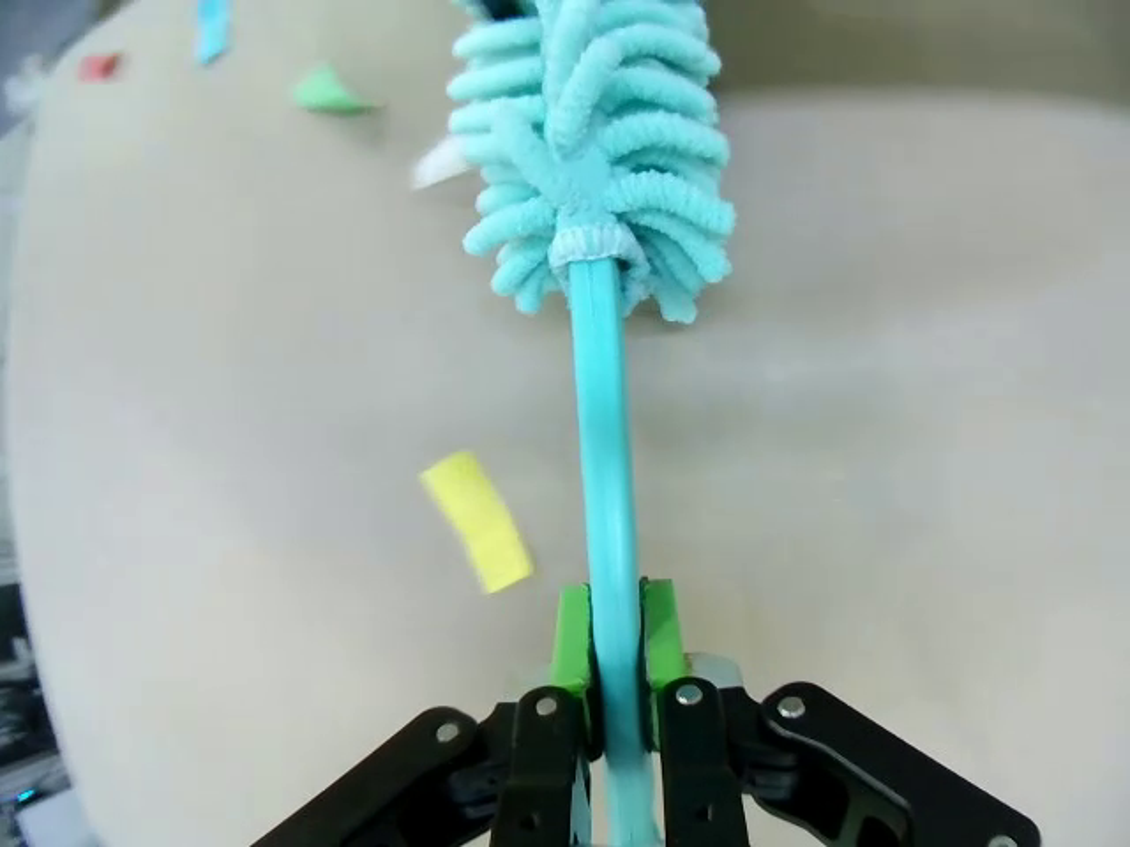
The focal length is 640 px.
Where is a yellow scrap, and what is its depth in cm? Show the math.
Location: (475, 523)
Endpoints: (444, 459), (516, 583)
Span in the image = sqrt((516 - 444)^2 + (583 - 459)^2) = 143 px
Physical span ≈ 5.2 cm
Distance = focal length * physical span / span in the image = 640 * 5.2 / 143 = 23.3 cm
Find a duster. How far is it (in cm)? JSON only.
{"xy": [594, 126], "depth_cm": 12.0}
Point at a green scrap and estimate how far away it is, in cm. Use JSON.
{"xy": [327, 90], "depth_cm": 24.0}
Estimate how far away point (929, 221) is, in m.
0.193
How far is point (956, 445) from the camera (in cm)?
19.3
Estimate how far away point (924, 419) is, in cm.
19.5
